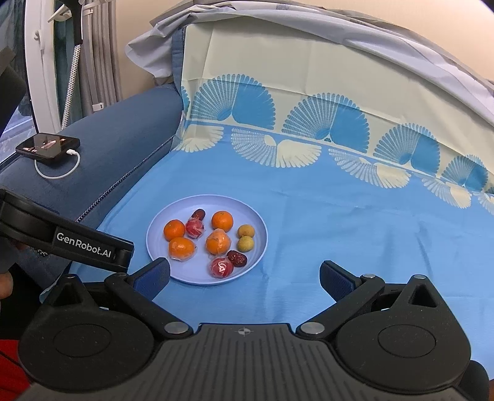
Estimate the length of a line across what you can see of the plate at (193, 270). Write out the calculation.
Physical span ≈ 19.9 cm
Edge pixels: (146, 239), (267, 239)
Span in pixels = 267 - 146 = 121 px
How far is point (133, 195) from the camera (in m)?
0.451
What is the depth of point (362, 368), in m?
0.038
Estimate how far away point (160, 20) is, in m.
0.542
